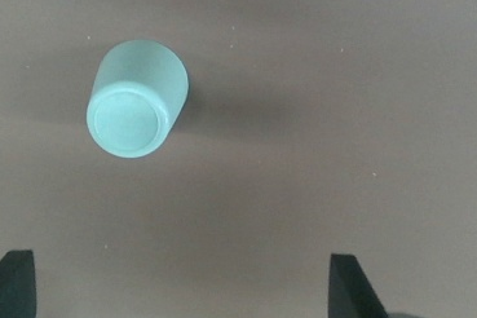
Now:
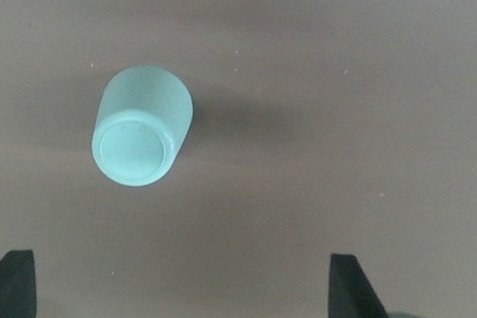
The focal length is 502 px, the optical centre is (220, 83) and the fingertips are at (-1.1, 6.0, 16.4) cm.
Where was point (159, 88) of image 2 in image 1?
[155, 62]
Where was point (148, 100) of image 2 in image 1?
[143, 73]
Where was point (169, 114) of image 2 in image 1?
[165, 87]
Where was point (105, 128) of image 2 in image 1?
[100, 99]
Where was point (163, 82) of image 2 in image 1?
[159, 55]
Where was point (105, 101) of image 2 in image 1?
[101, 73]
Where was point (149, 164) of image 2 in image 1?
[143, 136]
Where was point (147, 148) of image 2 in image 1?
[141, 120]
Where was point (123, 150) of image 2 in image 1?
[117, 121]
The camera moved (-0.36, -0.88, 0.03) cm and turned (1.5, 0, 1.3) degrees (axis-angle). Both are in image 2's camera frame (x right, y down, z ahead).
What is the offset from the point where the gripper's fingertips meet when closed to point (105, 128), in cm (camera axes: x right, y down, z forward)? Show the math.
Same point in image 1: (100, 99)
Lens distortion: small
Without the rotation = (100, 99) rotated by (-1.5, 0, -1.3) degrees = (100, 115)
Disparity in y = 115 - 128 = -13 px
Pixels from centre = 115 - 83 = 32 px
Depth = (focal length × move down - pixels from centre × move ahead) / disparity = (502 × (-0.88) - 32 × 0.03) / (-13) = (-441.76 - 0.96) / (-13) = -442.72 / (-13) = 34.1 cm
Right of the camera = (x - centre x) × depth / focal length = (105 - 220) × 34.1 / 502 = -7.8 cm
Down from the camera = (y - centre y) × depth / focal length = (128 - 83) × 34.1 / 502 = 3.1 cm
From the fingertips = (right, down, depth) - fingertips = (-7.8, 3.1, 34.1) - (-1.1, 6.0, 16.4) = (-6.7, -2.9, 17.7) cm
Would closing now pinch that exact spot? no
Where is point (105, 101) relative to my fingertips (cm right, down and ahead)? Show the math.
Same point in image 1: (101, 73)
Lens distortion: small
Without the rotation = (101, 73) rotated by (-1.5, 0, -1.3) degrees = (101, 89)
Disparity in y = 89 - 101 = -12 px
Pixels from centre = 89 - 83 = 6 px
Depth = (focal length × move down - pixels from centre × move ahead) / disparity = (502 × (-0.88) - 6 × 0.03) / (-12) = (-441.76 - 0.18) / (-12) = -441.94 / (-12) = 36.8 cm
Right of the camera = (x - centre x) × depth / focal length = (105 - 220) × 36.8 / 502 = -8.4 cm
Down from the camera = (y - centre y) × depth / focal length = (101 - 83) × 36.8 / 502 = 1.3 cm
From the fingertips = (right, down, depth) - fingertips = (-8.4, 1.3, 36.8) - (-1.1, 6.0, 16.4) = (-7.3, -4.7, 20.4) cm
Would closing now pinch that exact spot? no
